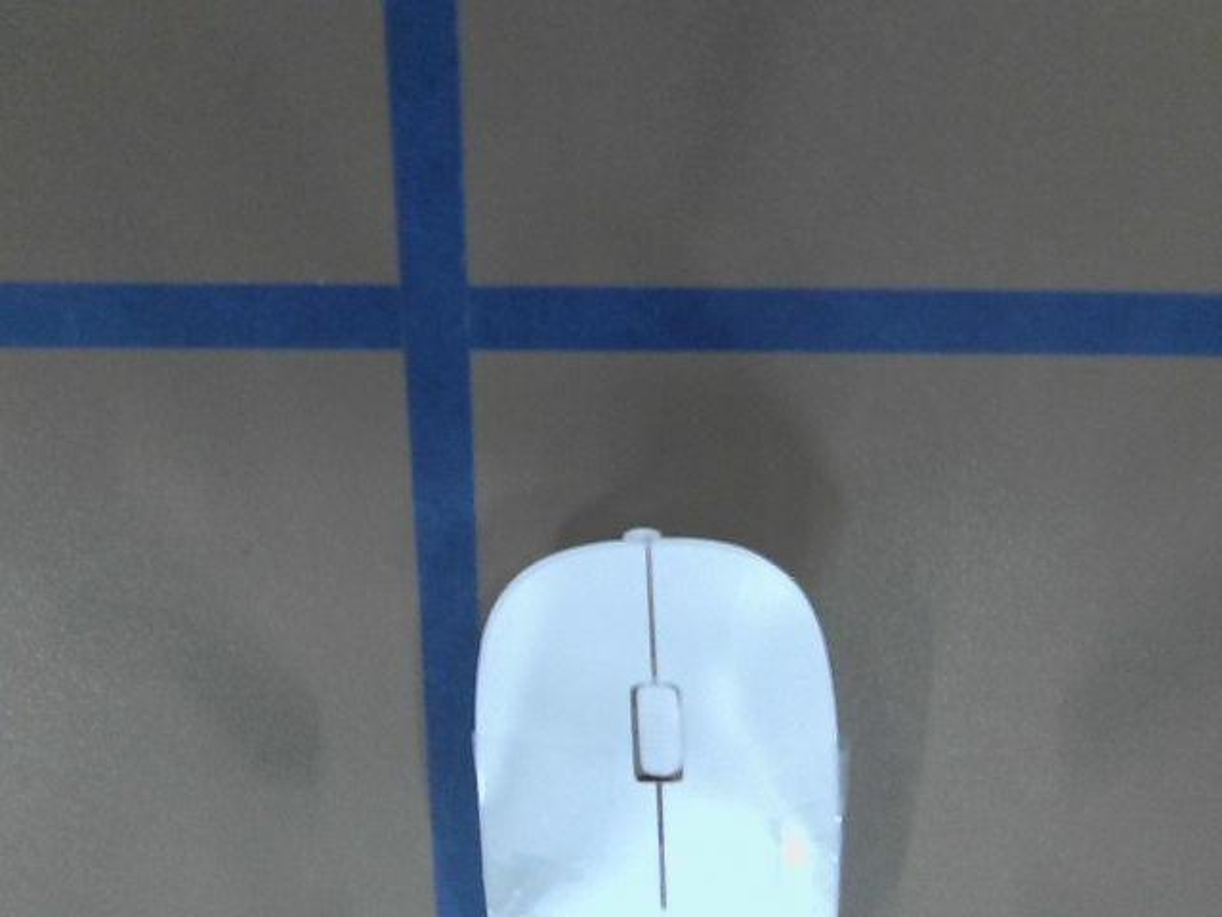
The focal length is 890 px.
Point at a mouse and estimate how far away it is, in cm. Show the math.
Pixel: (659, 740)
Edge pixels: (476, 722), (835, 722)
Span in pixels = 835 − 476 = 359 px
True span ≈ 5.8 cm
Distance = focal length × true span ÷ span in pixels = 890 × 5.8 ÷ 359 = 14.4 cm
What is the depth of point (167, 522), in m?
0.147
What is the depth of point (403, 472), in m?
0.145
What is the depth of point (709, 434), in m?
0.144
